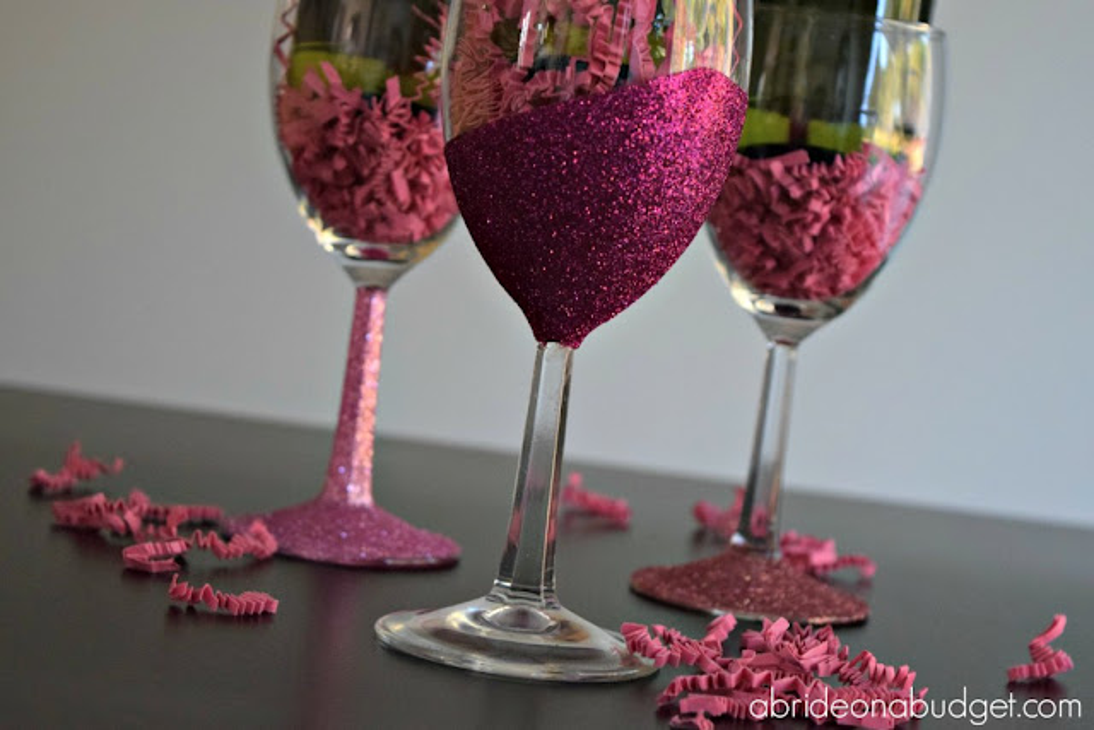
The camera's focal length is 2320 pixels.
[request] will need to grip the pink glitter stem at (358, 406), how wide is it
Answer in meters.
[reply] About 0.009 meters
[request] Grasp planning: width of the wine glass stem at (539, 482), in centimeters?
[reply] About 0.9 centimeters
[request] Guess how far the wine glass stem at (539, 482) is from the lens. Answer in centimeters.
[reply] About 54.3 centimeters
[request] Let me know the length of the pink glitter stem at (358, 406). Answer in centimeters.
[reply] About 6.3 centimeters
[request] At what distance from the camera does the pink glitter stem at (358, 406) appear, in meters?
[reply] About 0.670 meters
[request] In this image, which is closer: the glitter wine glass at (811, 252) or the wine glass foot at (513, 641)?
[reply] The wine glass foot
